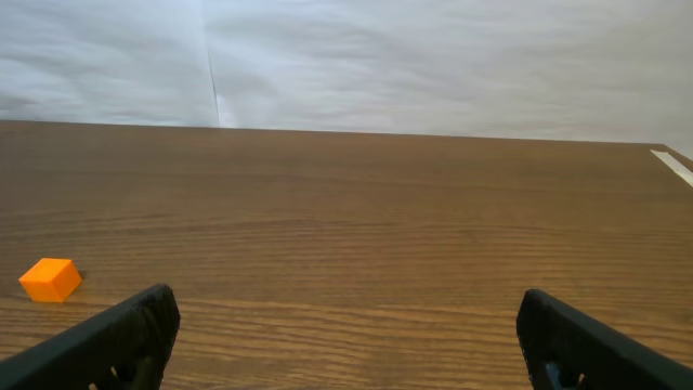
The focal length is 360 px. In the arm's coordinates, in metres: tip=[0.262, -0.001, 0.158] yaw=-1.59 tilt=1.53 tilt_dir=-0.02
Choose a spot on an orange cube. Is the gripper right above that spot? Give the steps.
Orange cube: at (51, 280)
Going straight down, the gripper lands: below the picture
Error right in the picture ≈ -0.244 m
Error up in the picture ≈ 0.143 m
Picture right, in the arm's axes = (cos(yaw), sin(yaw)) = (cos(-1.59), sin(-1.59)) = (-0.019, -1.000)
Picture up, in the arm's axes = (-sin(yaw), cos(yaw)) = (1.000, -0.019)
Move = error right · picture right + error up · picture up = -0.244 · (-0.019, -1.000) + 0.143 · (1.000, -0.019) = (0.148, 0.241) m
Target = tip + move = (0.262, -0.001) + (0.148, 0.241) = (0.410, 0.240) m
Length of the move = √(0.148² + 0.241²) = 0.283 m
Lined up (within 0.02 m)? 0.283 ≥ 0.02, so no
